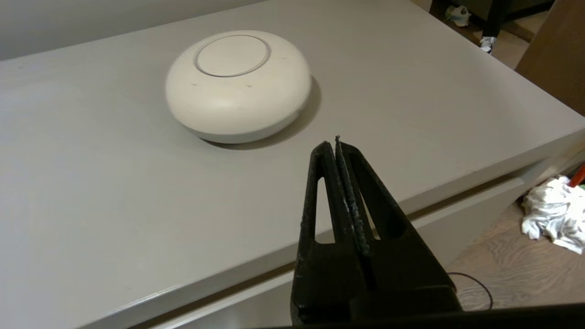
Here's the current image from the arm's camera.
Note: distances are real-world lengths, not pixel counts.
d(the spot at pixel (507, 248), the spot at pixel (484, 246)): 8.0 cm
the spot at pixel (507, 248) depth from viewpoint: 109.3 cm
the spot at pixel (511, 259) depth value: 106.5 cm
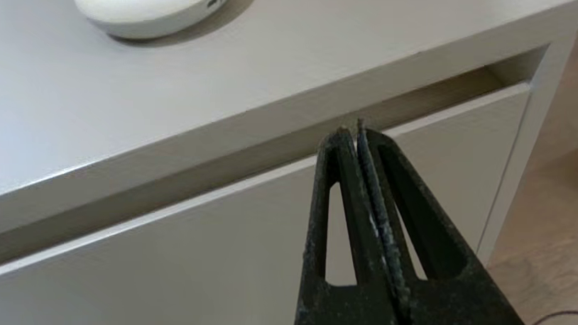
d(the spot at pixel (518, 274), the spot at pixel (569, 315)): 13.6 cm
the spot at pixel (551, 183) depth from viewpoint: 123.9 cm
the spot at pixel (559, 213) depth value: 119.4 cm
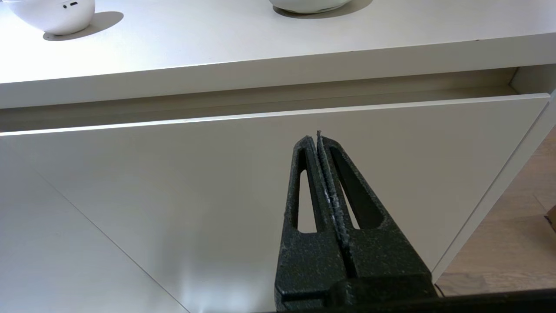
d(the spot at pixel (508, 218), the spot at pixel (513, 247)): 11.9 cm
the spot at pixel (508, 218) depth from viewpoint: 106.0 cm
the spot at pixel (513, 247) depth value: 99.3 cm
